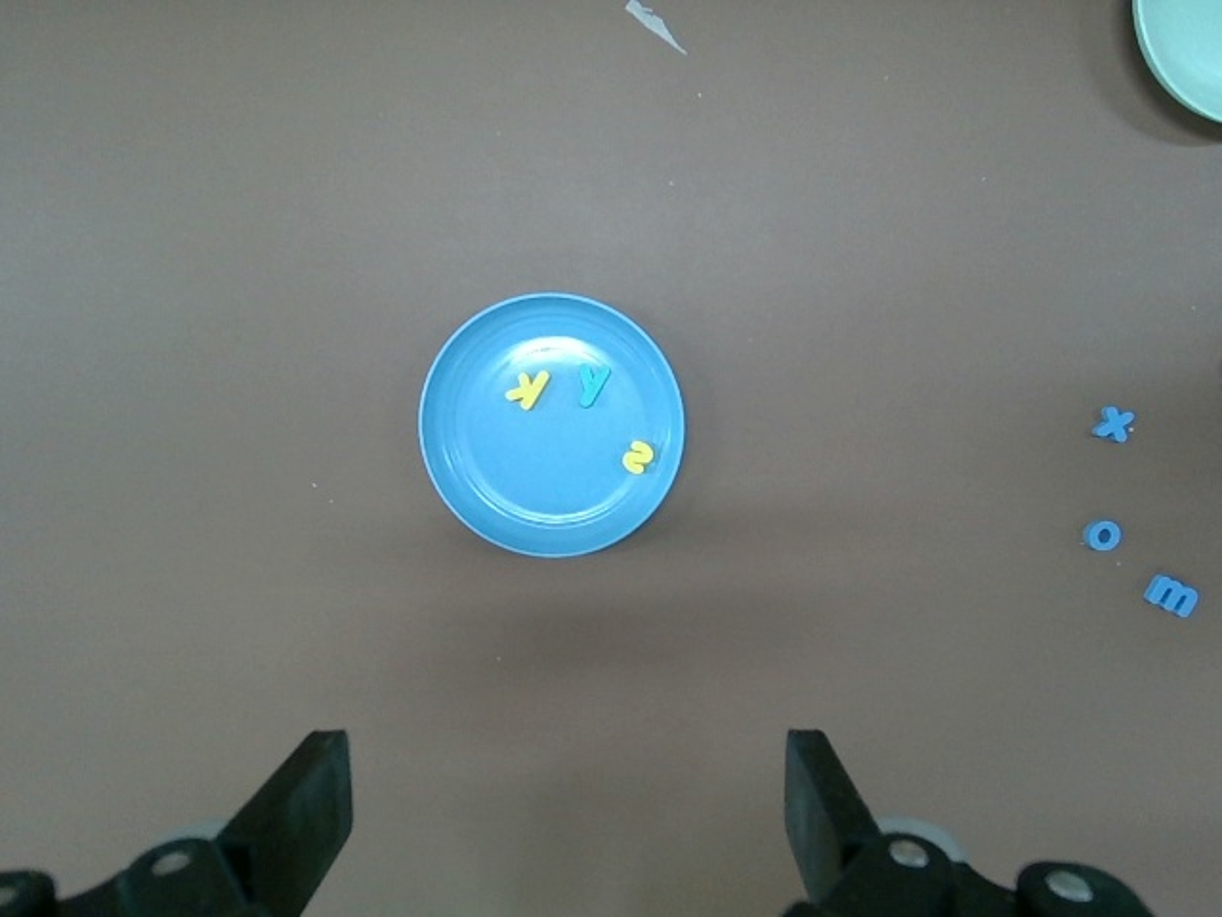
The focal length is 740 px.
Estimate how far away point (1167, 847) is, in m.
0.618
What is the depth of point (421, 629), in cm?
59.9
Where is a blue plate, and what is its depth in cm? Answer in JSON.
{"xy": [552, 425], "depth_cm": 56.8}
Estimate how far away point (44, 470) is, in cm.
58.2
